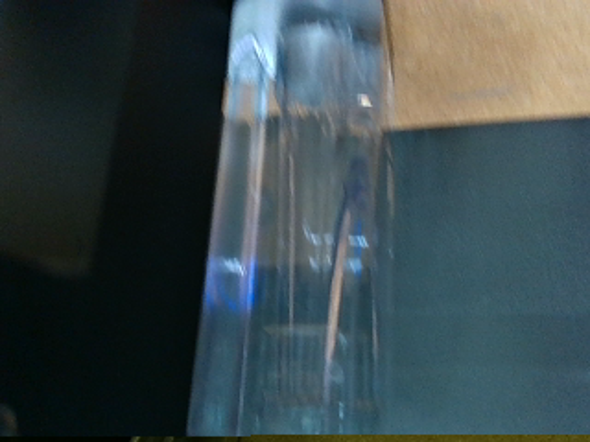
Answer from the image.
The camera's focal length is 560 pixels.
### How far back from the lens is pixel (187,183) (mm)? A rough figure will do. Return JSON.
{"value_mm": 235}

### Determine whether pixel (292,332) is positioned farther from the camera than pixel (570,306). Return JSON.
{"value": false}

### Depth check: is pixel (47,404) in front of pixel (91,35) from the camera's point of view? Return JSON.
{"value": true}

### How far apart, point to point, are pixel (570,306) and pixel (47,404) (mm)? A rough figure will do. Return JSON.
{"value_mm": 363}

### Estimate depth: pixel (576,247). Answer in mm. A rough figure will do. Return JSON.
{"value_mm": 418}

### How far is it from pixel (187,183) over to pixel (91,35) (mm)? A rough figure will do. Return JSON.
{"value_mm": 66}

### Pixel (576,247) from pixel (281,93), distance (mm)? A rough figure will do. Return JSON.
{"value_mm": 265}

